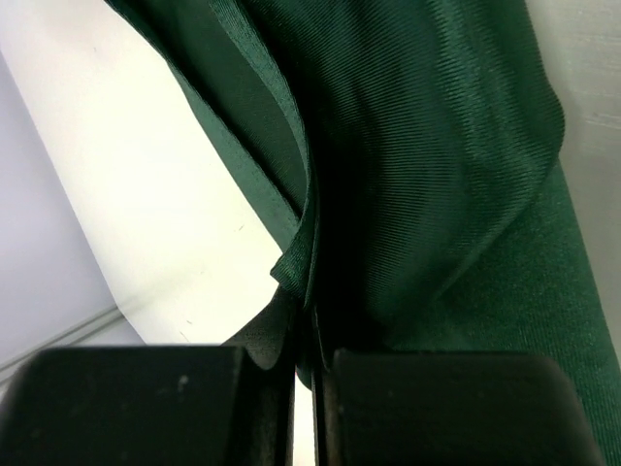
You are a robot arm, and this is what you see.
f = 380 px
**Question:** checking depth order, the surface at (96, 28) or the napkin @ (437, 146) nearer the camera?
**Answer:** the napkin @ (437, 146)

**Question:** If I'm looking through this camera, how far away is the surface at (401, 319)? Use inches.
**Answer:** roughly 5 in

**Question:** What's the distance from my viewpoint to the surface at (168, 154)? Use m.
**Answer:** roughly 0.22 m

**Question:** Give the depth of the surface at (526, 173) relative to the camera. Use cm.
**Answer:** roughly 7 cm

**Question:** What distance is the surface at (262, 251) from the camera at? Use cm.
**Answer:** roughly 19 cm

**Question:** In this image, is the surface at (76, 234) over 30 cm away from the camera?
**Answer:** yes

